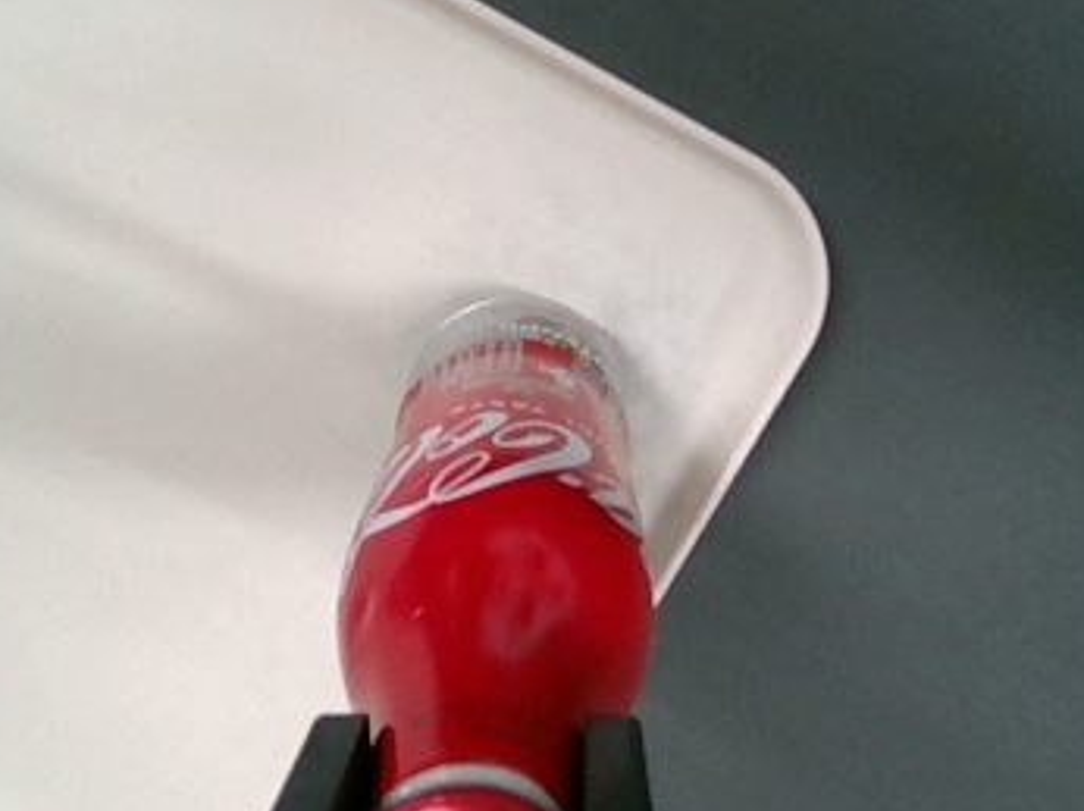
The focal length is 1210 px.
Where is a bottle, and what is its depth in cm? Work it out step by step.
Location: (496, 602)
Edges: (349, 698), (634, 698)
Size in the image = 634 − 349 = 285 px
Real size ≈ 3.7 cm
Depth = focal length × real size / size in the image = 1210 × 3.7 / 285 = 15.7 cm
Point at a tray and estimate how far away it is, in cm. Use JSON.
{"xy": [7, 195], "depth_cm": 30.2}
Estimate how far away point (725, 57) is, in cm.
29.0
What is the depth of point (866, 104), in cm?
29.1
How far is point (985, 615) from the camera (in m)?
0.312
